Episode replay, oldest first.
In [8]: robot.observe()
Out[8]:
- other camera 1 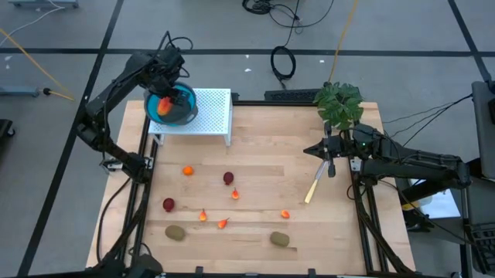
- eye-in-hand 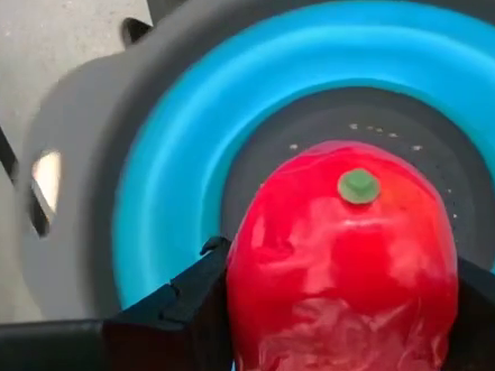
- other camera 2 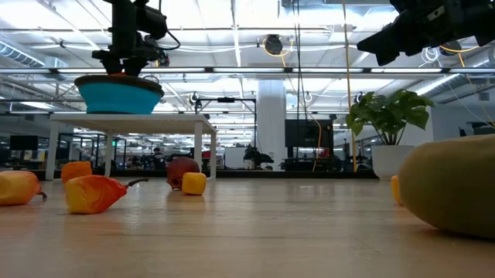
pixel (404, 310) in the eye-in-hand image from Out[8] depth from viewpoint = 68 millimetres
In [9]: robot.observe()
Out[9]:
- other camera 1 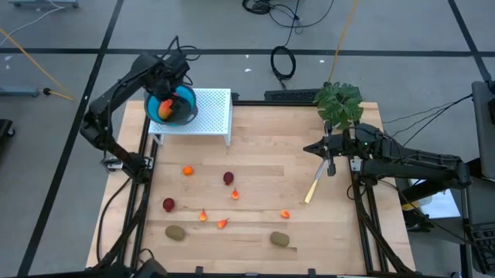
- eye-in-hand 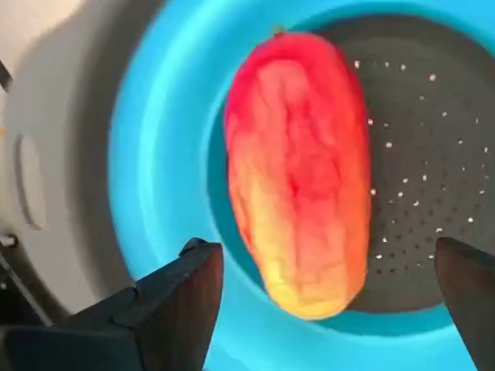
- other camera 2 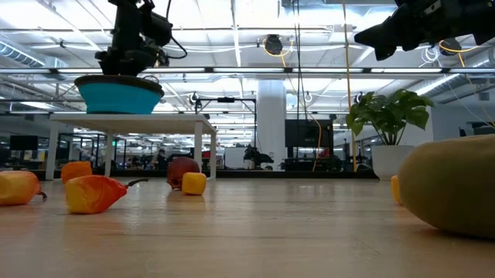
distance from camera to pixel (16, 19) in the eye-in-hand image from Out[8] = 1302 millimetres
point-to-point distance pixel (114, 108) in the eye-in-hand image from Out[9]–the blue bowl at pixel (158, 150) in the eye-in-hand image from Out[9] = 25 millimetres
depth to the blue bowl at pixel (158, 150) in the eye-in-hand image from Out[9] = 146 millimetres
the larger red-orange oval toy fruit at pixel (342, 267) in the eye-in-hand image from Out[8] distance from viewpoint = 68 millimetres
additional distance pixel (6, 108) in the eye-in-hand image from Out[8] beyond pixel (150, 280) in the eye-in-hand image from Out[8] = 1197 millimetres
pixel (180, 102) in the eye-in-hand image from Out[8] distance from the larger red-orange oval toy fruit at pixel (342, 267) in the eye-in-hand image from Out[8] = 92 millimetres
